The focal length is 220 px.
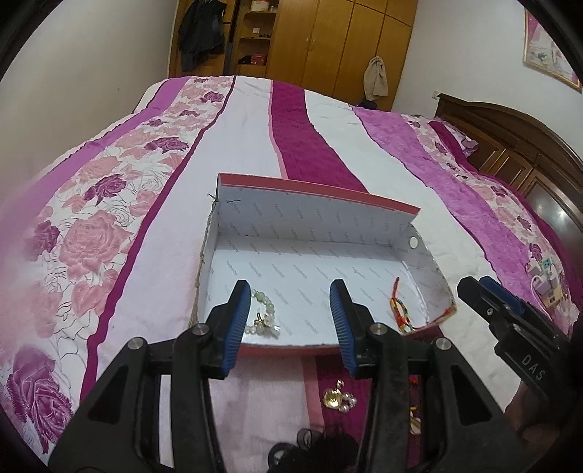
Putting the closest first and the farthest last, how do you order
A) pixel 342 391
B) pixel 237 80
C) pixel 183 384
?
pixel 183 384 < pixel 342 391 < pixel 237 80

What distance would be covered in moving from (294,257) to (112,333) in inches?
8.94

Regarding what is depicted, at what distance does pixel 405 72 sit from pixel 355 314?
3.022m

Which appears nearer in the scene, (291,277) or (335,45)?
(291,277)

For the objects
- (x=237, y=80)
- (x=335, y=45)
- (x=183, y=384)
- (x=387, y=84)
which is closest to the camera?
(x=183, y=384)

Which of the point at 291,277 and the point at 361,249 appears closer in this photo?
the point at 291,277

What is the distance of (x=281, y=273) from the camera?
0.829 feet

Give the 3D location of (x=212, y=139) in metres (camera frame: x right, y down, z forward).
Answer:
(-0.196, -0.243, 0.527)

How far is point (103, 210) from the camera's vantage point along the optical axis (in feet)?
0.826

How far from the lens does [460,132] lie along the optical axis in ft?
3.768

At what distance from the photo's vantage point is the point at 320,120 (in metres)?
0.909

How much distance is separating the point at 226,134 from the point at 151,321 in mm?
535

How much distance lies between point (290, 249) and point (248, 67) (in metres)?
2.690

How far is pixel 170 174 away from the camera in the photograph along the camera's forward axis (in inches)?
13.89

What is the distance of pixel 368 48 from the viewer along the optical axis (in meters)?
1.793

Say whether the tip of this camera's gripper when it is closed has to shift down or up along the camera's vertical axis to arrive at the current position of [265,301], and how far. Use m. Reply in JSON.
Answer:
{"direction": "down", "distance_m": 0.035}

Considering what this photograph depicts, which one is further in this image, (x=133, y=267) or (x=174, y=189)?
(x=174, y=189)

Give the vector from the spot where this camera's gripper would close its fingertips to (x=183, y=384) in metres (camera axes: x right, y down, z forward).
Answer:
(-0.030, 0.009, -0.083)

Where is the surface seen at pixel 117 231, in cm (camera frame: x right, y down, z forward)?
(-22.6, -0.1, 23.5)

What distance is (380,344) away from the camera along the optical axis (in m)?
0.066

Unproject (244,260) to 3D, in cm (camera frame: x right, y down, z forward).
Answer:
(-5.0, 3.3, 25.6)

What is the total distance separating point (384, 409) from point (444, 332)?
266 millimetres

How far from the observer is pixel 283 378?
164 millimetres

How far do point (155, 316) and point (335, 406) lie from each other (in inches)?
7.28

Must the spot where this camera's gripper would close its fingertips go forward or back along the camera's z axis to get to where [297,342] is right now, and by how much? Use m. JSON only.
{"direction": "forward", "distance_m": 0.062}

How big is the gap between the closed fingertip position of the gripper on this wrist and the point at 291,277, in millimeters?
122

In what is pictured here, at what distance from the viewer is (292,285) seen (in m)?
0.242
